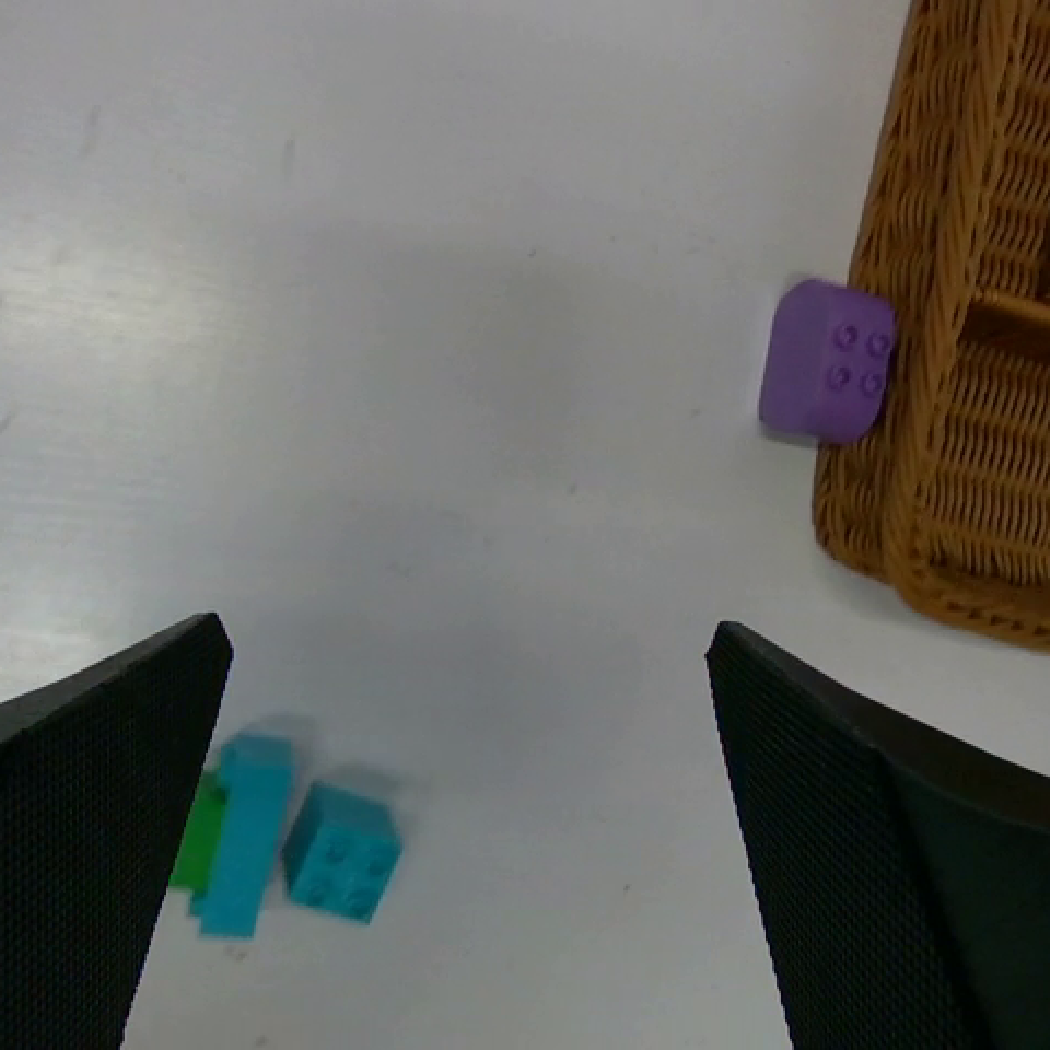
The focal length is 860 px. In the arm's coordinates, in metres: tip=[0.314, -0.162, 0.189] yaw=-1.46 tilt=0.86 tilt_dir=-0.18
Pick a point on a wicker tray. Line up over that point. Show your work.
Wicker tray: pixel (1022, 486)
Where the gripper would land: (337, 544)
Error right in the image ≈ 0.320 m
Error up in the image ≈ 0.023 m
Image right, in the arm's axes = (cos(yaw), sin(yaw)) = (cos(-1.46), sin(-1.46)) = (0.111, -0.994)
Image up, in the arm's axes = (-sin(yaw), cos(yaw)) = (0.994, 0.111)
Move = error right × image right + error up × image up = 0.320 × (0.111, -0.994) + 0.023 × (0.994, 0.111) = (0.058, -0.316) m
Target = tip + move = (0.314, -0.162) + (0.058, -0.316) = (0.372, -0.478) m
Distance to move = √(0.058² + (-0.316)²) = 0.321 m
Lined up before the move (within 0.02 m)? 0.321 ≥ 0.02, so no
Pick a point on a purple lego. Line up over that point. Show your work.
Purple lego: pixel (834, 333)
Where the gripper would land: (337, 544)
Error right in the image ≈ 0.184 m
Error up in the image ≈ 0.082 m
Image right, in the arm's axes = (cos(yaw), sin(yaw)) = (cos(-1.46), sin(-1.46)) = (0.111, -0.994)
Image up, in the arm's axes = (-sin(yaw), cos(yaw)) = (0.994, 0.111)
Move = error right × image right + error up × image up = 0.184 × (0.111, -0.994) + 0.082 × (0.994, 0.111) = (0.102, -0.174) m
Target = tip + move = (0.314, -0.162) + (0.102, -0.174) = (0.416, -0.336) m
Distance to move = √(0.102² + (-0.174)²) = 0.202 m
Lined up before the move (within 0.02 m)? 0.202 ≥ 0.02, so no
